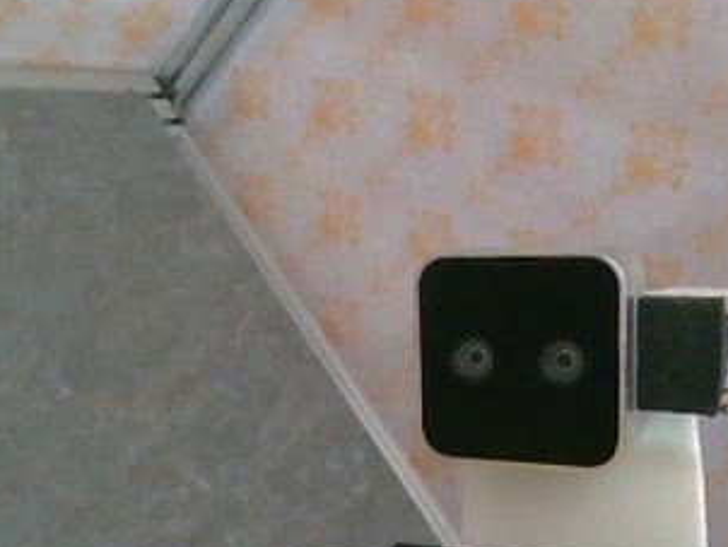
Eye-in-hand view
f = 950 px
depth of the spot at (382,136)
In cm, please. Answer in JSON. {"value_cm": 79.9}
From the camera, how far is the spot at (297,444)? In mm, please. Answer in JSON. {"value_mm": 679}
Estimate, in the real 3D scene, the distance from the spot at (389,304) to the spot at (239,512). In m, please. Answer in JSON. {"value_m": 0.267}
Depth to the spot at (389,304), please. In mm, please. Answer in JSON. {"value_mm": 819}
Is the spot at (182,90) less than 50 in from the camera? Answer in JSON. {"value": true}
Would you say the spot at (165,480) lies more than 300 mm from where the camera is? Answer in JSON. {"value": true}
